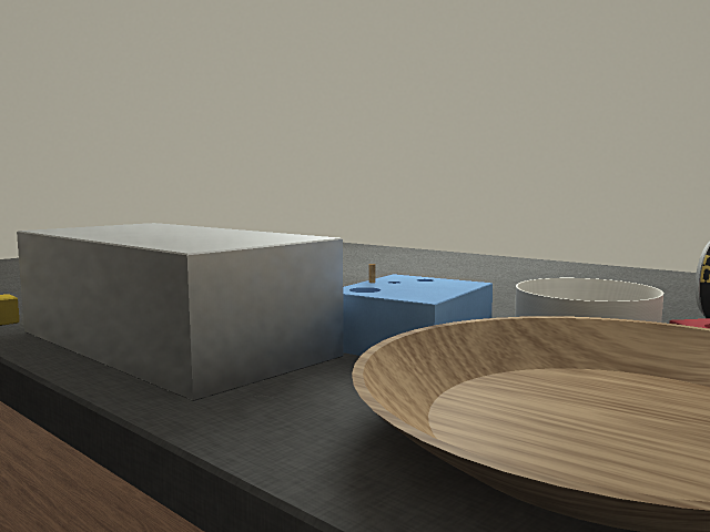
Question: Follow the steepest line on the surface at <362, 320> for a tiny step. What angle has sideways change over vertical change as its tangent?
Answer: 0°

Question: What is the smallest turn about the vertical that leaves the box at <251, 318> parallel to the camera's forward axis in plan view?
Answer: 47°

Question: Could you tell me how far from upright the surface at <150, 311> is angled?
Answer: 0°

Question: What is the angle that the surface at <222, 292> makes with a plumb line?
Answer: 0°

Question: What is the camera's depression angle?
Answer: 8°

